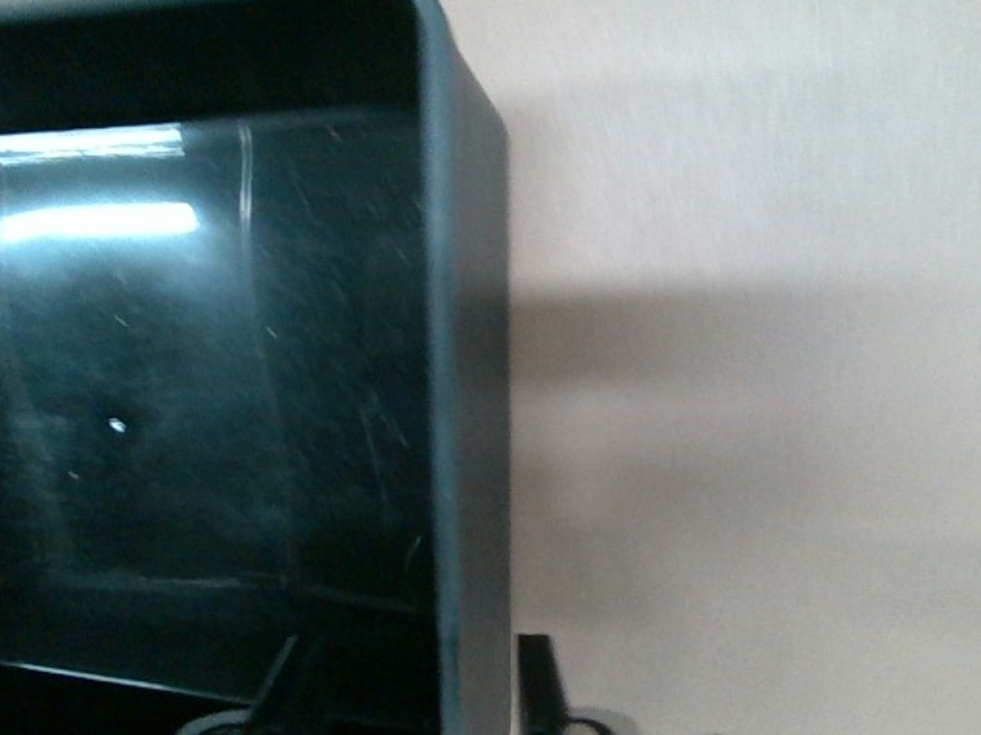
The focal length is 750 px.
Lining my fingers up with the bin at (465, 476) takes a sideways move of 1 cm to the right.
For the fingers to point right at the bin at (465, 476), the wrist-cam view says move up.
From the lens, the bin at (465, 476) is about 16 cm away.
